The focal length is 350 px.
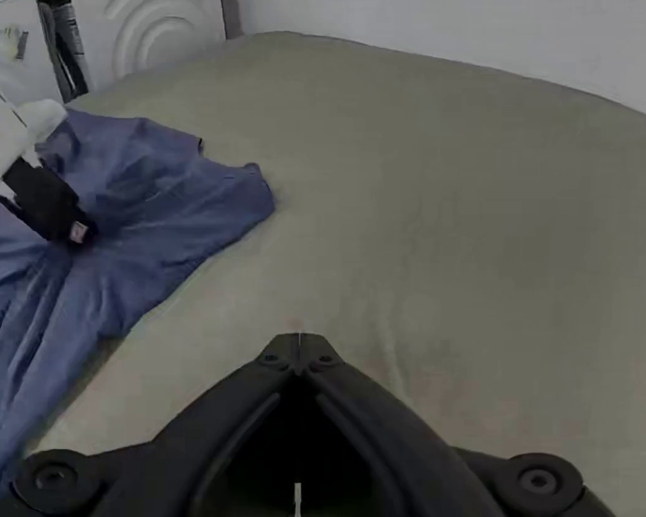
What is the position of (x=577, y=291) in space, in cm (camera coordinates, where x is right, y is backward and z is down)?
(23.0, -27.0, 4.2)

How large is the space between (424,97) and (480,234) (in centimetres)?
36.7

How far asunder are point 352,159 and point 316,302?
0.217 meters

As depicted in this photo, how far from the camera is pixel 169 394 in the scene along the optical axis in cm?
22.7

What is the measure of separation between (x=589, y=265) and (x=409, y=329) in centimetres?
20.1

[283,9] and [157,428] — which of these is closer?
[157,428]

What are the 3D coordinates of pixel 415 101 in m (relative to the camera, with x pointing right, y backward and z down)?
(0.167, -0.562, -0.268)

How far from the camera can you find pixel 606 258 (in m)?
0.291

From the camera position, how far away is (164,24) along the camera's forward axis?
2.849 feet

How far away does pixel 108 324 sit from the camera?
0.260 meters

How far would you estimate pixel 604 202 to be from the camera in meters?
0.350

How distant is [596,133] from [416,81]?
0.379 metres

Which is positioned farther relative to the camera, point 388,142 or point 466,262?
point 388,142

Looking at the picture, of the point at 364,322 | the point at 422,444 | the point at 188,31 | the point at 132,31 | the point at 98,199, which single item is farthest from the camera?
the point at 188,31

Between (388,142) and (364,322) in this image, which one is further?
(388,142)

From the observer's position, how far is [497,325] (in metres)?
0.258

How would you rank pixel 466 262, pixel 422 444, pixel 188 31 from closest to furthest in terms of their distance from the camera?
pixel 422 444 < pixel 466 262 < pixel 188 31

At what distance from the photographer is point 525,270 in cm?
29.2

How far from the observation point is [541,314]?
0.854ft

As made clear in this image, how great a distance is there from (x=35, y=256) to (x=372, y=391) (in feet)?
1.243

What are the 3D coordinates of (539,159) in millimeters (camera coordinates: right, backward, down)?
(305, -420, -123)

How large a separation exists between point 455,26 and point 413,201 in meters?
0.756

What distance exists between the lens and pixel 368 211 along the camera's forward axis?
356 millimetres
